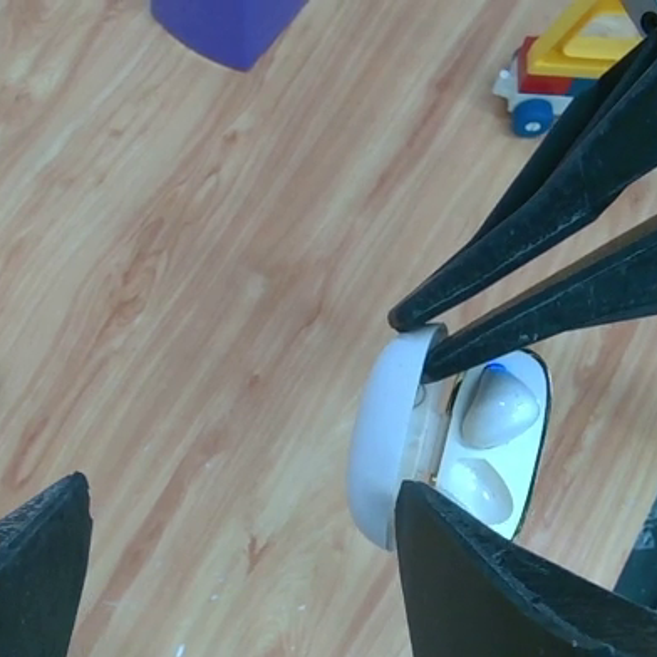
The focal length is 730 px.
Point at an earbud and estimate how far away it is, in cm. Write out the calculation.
Pixel: (505, 409)
Edges: (464, 440), (522, 382)
Apparent size = sqrt((522 - 464)^2 + (440 - 382)^2) = 82 px
Real size ≈ 1.8 cm
Depth = focal length * real size / apparent size = 730 * 1.8 / 82 = 16.0 cm
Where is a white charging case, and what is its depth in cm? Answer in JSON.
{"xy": [411, 444], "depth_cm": 16.1}
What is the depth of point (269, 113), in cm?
52.7
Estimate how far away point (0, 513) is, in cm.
46.2
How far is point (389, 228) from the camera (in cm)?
50.5
